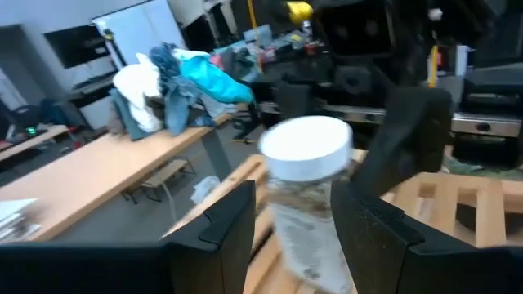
What's the grasp width for the white cap at 306,145? (in mm)
47 millimetres

Tell me the distance from the viewpoint to the white cap at 306,145. (in mm)
136 millimetres

